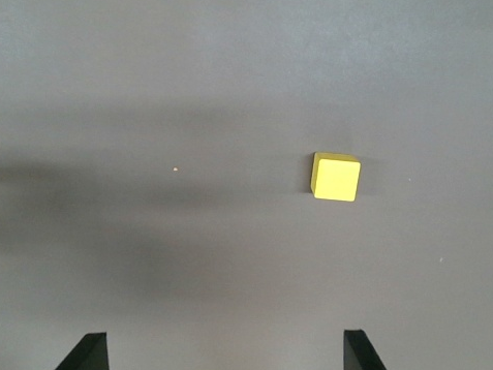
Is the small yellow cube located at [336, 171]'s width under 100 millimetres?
yes
